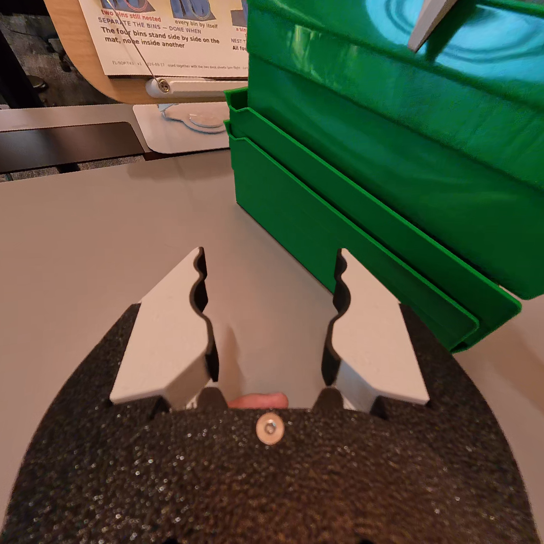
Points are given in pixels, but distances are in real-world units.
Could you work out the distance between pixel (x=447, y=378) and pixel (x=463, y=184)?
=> approx. 11.1 cm
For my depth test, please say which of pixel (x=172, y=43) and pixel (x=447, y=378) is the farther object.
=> pixel (x=172, y=43)
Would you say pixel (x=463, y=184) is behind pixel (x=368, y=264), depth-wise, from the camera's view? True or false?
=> false
